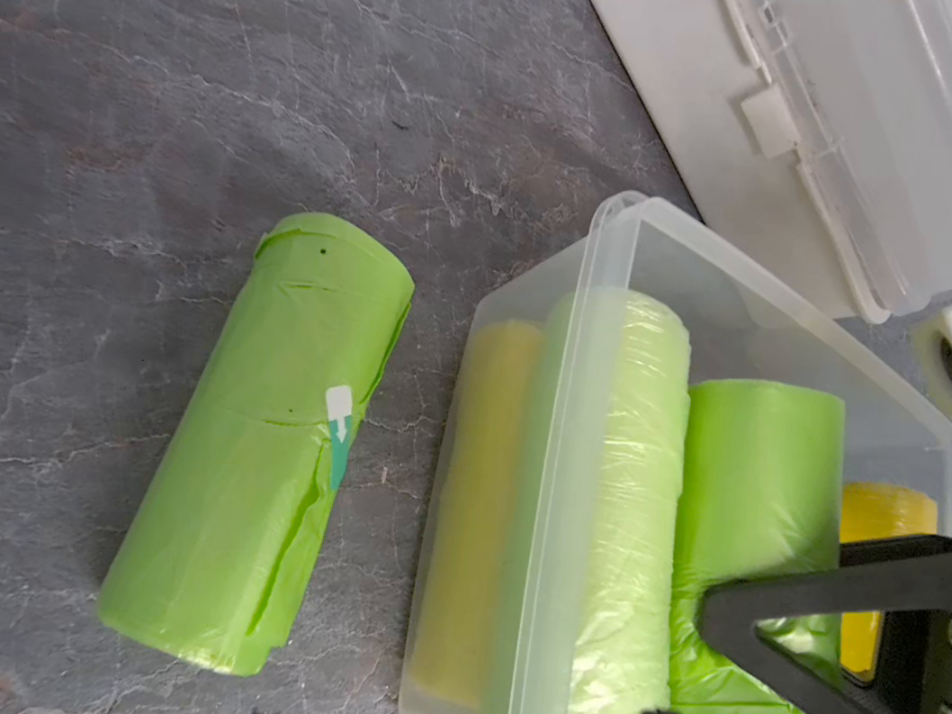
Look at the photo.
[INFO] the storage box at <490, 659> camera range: 17.6 centimeters.
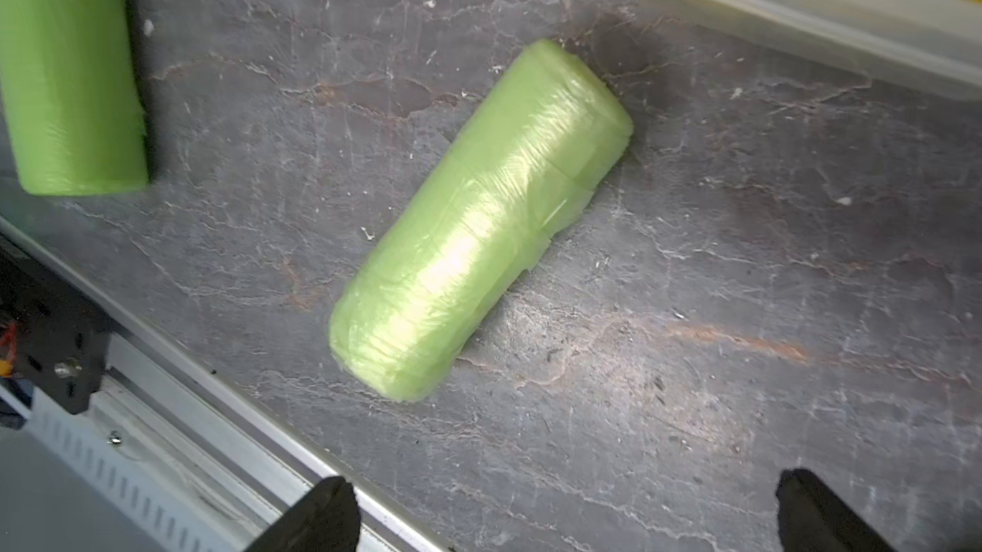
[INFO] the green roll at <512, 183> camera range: 16.4 centimeters.
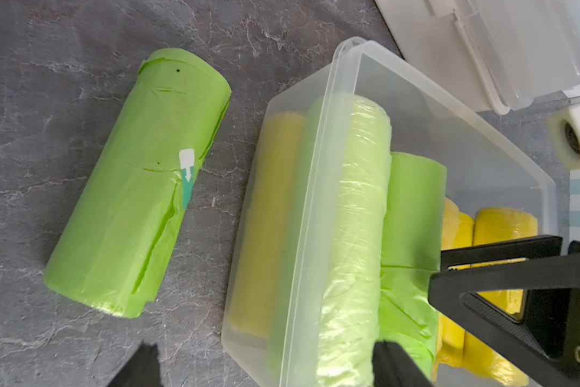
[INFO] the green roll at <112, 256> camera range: 16.0 centimeters.
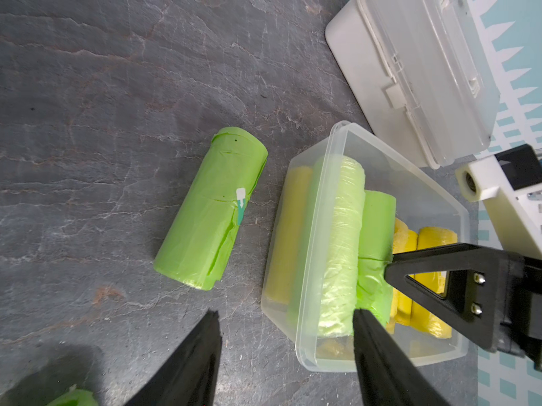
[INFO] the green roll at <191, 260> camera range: 16.4 centimeters.
